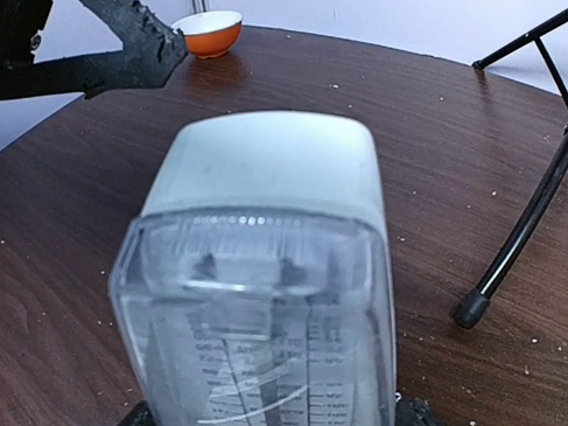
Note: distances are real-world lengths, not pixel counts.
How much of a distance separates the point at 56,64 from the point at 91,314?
0.221 m

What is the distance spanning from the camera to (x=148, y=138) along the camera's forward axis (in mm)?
436

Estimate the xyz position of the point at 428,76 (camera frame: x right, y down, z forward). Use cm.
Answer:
(20.4, -19.1, 50.9)

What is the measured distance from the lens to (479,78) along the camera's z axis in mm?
503

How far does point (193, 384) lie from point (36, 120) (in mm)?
640

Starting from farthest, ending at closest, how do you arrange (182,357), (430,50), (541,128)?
(430,50), (541,128), (182,357)

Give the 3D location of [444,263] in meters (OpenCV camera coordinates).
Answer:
(0.123, 0.038, 0.285)

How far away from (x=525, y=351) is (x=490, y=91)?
1.249 feet

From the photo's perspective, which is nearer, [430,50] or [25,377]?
[25,377]

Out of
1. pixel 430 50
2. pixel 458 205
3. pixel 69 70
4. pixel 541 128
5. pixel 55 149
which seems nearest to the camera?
pixel 69 70

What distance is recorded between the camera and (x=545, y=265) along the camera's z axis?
10.70 inches

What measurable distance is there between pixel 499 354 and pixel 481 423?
0.051 m

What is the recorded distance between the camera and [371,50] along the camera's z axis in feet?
1.903

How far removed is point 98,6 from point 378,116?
38.1cm

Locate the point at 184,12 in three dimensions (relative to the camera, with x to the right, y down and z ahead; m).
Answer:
(-0.208, -0.425, 0.747)

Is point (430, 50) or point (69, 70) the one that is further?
point (430, 50)

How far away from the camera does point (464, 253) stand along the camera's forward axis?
290 mm

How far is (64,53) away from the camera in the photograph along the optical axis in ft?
1.832

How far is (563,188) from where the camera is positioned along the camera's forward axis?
0.334 metres

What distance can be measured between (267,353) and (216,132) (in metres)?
0.038

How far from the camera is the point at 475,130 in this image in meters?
0.410

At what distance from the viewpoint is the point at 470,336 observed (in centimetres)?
23.9

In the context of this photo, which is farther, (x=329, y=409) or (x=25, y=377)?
(x=25, y=377)
